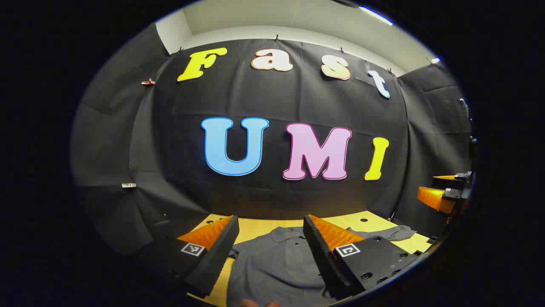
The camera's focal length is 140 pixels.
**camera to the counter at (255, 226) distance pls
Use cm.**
65.0 cm

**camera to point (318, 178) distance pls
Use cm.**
67.0 cm

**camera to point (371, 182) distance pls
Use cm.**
67.3 cm

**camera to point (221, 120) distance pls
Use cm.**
61.3 cm

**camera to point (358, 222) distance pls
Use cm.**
60.3 cm

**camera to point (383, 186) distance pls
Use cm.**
67.3 cm

